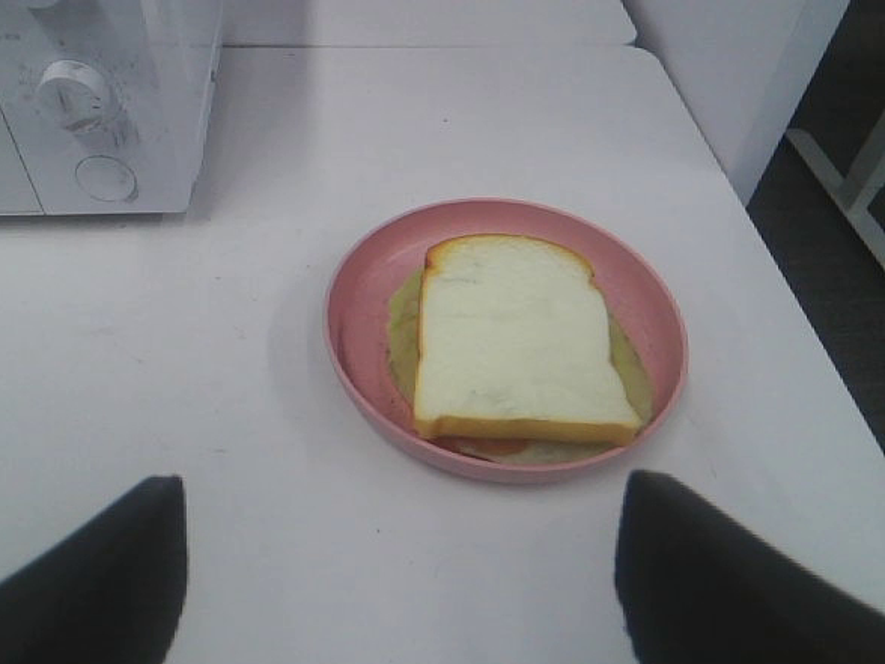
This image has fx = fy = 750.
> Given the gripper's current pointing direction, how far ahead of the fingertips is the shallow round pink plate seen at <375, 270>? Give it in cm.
36.3
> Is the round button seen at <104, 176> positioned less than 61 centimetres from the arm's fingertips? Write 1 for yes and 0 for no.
1
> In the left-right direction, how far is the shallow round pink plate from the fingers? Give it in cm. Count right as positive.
-1.0
